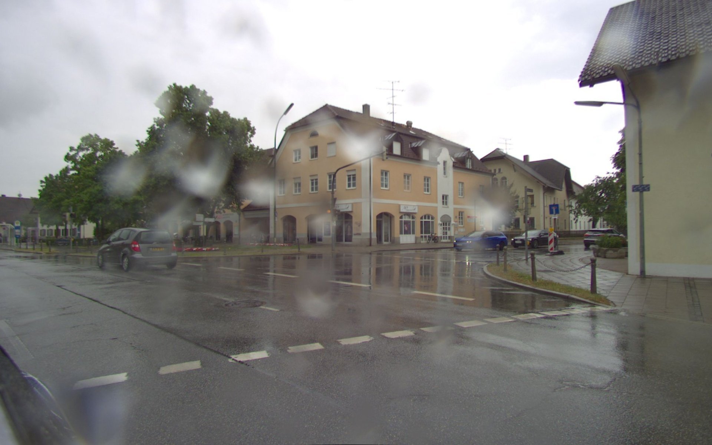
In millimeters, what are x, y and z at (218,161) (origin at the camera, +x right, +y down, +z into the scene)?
(-11084, -4886, 31039)

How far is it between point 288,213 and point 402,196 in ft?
37.9

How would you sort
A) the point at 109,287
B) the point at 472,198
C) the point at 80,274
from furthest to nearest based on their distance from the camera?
the point at 472,198 > the point at 80,274 > the point at 109,287

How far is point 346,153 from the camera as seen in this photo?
32.9 m

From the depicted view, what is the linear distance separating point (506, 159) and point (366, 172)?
114ft

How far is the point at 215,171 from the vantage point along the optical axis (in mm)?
30348

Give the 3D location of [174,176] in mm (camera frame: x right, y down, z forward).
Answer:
(-14092, -3454, 29581)

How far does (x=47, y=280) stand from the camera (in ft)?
37.2

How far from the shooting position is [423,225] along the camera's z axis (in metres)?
41.8

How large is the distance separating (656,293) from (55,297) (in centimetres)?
1593

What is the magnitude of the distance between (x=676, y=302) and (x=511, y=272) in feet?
14.5

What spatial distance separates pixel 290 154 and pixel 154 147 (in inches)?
480

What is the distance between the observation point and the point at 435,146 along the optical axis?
139 feet

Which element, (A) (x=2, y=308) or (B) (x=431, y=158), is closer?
(A) (x=2, y=308)

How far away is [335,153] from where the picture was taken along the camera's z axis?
111ft

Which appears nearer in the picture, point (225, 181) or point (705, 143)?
point (705, 143)

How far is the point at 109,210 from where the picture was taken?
40.1 meters

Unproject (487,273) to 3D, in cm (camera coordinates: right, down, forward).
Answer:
(486, 181, 1313)

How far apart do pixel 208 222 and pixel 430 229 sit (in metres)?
23.4

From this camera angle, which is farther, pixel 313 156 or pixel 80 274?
pixel 313 156

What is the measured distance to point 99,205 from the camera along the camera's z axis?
3967 centimetres

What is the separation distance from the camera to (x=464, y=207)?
134 feet

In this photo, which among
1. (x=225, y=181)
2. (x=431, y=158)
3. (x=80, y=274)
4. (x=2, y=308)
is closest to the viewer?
(x=2, y=308)
